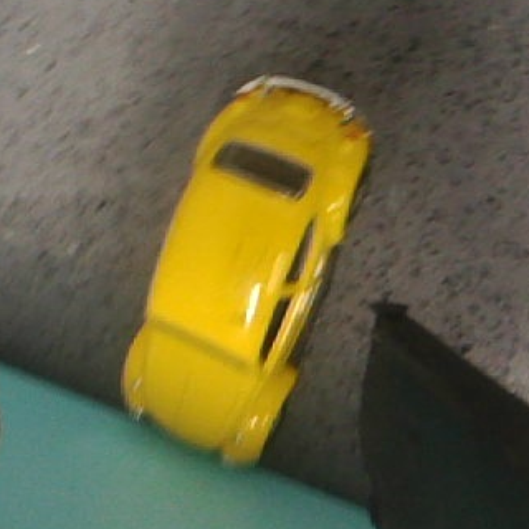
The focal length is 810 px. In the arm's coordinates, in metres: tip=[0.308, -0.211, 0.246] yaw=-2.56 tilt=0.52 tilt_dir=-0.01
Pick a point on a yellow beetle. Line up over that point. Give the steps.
Yellow beetle: pixel (263, 209)
Where the gripper would land: (350, 278)
Offset right in the picture ≈ -0.015 m
Offset up in the picture ≈ 0.021 m
Picture right, in the arm's axes = (cos(yaw), sin(yaw)) = (cos(-2.56), sin(-2.56)) = (-0.836, -0.549)
Picture up, in the arm's axes = (-sin(yaw), cos(yaw)) = (0.549, -0.836)
Move = offset right × picture right + offset up × picture up = -0.015 × (-0.836, -0.549) + 0.021 × (0.549, -0.836) = (0.024, -0.009) m
New position = tip + move = (0.308, -0.211) + (0.024, -0.009) = (0.332, -0.220) m
Length of the move = √(0.024² + (-0.009)²) = 0.026 m
Lined up to begin with (within 0.02 m)? 0.026 ≥ 0.02, so no
